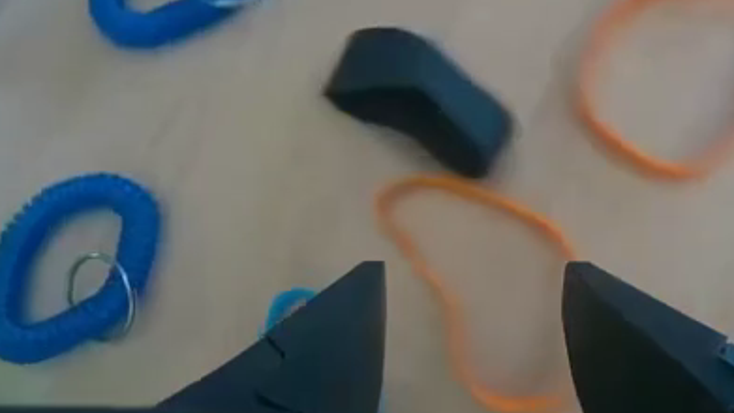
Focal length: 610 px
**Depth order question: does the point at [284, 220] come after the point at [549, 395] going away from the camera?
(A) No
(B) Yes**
(B) Yes

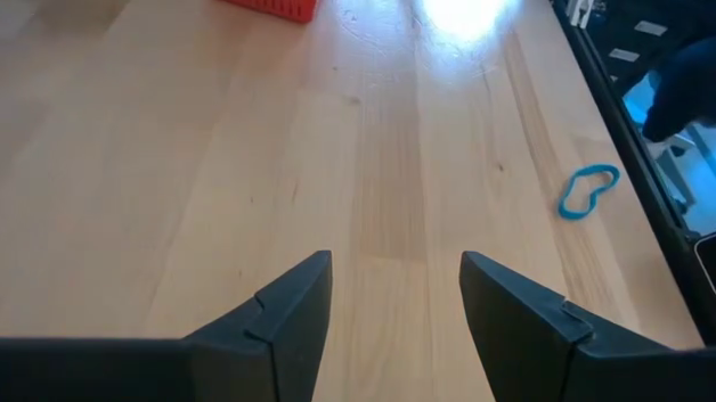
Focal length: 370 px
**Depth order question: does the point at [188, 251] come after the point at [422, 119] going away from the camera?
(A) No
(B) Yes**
(A) No

